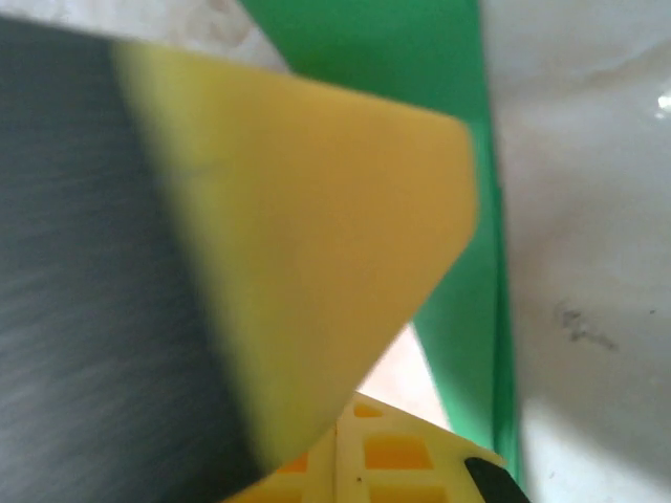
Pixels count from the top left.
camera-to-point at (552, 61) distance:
70 millimeters
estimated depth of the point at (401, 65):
92 millimeters
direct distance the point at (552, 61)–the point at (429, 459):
70 millimeters
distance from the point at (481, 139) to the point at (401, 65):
26 millimeters
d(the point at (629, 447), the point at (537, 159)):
58 millimeters
